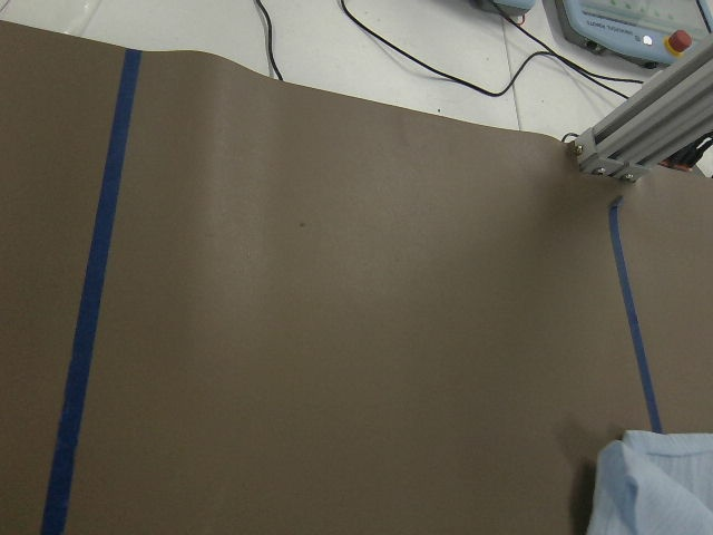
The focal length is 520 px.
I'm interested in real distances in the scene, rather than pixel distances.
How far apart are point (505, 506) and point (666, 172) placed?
0.36m

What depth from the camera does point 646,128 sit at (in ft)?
1.31

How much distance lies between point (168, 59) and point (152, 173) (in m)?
0.09

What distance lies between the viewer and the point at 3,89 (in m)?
0.31

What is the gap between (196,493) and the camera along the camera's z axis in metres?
0.27

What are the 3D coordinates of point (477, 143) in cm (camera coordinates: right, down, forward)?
(9.9, -10.5, 42.8)

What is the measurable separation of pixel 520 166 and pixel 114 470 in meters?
0.36

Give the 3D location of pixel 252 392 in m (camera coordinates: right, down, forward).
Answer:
(-0.060, 0.070, 0.296)

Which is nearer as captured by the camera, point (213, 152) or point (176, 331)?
point (176, 331)

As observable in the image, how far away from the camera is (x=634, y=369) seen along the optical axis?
1.308ft

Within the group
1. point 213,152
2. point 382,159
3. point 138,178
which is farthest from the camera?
point 382,159

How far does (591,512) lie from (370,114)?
0.32 meters

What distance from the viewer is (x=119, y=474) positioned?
260 millimetres

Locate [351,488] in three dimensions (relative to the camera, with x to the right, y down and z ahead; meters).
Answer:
(-0.003, 0.125, 0.296)

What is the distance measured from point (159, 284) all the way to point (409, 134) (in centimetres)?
22.1

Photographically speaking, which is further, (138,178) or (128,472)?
(138,178)

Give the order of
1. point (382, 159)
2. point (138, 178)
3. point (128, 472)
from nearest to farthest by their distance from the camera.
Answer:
1. point (128, 472)
2. point (138, 178)
3. point (382, 159)

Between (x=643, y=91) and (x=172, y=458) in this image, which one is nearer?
(x=172, y=458)

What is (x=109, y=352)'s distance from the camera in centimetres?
27.8

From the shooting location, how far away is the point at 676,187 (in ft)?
1.63

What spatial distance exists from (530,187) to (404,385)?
20.7cm

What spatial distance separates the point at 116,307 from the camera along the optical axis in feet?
0.94

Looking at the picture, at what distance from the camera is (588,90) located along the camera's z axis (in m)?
0.67
